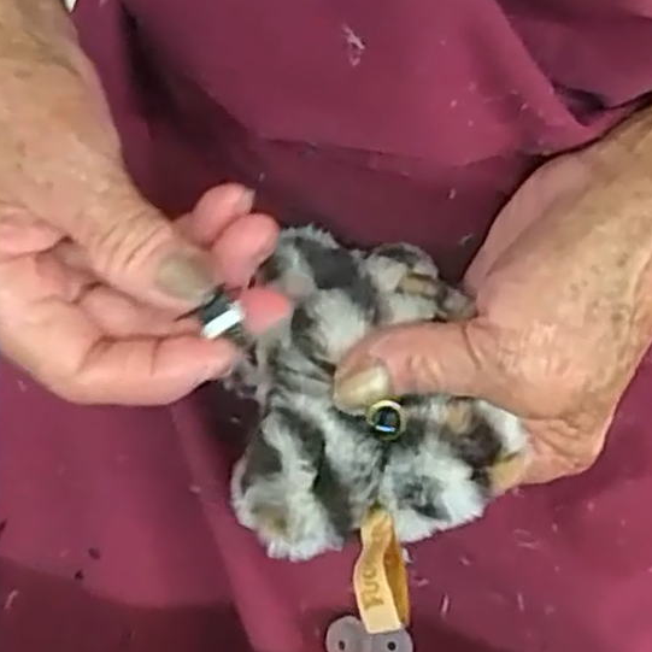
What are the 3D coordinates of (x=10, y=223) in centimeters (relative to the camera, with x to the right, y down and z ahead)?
(-8.5, -2.8, 22.7)

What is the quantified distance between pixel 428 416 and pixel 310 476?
0.04 metres

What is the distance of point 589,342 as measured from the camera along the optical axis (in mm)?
236

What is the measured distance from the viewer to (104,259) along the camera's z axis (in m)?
0.23

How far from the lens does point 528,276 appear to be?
9.34 inches

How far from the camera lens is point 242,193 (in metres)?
0.25

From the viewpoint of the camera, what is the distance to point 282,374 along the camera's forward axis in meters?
0.27

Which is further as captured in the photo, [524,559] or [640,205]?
[524,559]

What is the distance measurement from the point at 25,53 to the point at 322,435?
0.14m

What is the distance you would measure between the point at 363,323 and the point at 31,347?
0.318ft

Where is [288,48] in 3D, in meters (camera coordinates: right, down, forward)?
(-0.010, -0.071, 0.217)

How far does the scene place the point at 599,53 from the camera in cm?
23.6

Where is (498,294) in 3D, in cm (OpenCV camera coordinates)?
(4.7, -0.9, 24.1)

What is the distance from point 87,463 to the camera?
0.31 m

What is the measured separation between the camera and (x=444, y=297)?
0.28m

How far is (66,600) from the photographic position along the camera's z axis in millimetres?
295

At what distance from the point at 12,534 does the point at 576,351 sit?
0.20m

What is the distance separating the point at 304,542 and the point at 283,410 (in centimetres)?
3.8
